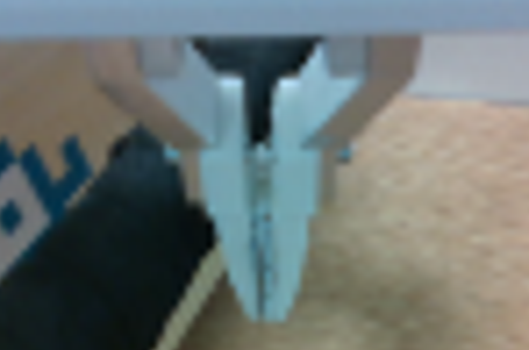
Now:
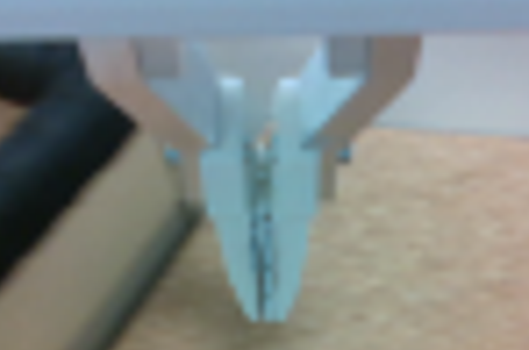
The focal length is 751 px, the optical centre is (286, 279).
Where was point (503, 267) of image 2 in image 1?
[390, 218]
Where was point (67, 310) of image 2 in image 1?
out of view
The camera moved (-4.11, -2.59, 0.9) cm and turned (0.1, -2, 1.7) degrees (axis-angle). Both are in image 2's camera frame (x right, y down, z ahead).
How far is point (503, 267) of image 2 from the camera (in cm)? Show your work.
Same point in image 1: (390, 218)
Lens distortion: small
Without the rotation = (390, 218) rotated by (-0.1, 2, -1.7) degrees = (415, 216)
Disparity in x = 415 - 503 = -88 px
Pixels from centre = 415 - 286 = 129 px
Depth = (focal length * move right - pixels from centre * move ahead) / disparity = (751 * (-4.11) - 129 * 0.9) / (-88) = (-3086.61 - 116.1) / (-88) = -3202.71 / (-88) = 36.4 cm
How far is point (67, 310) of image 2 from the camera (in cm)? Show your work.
Same point in image 1: out of view, so can't triangulate
Depth by eye ~ 38.3 cm
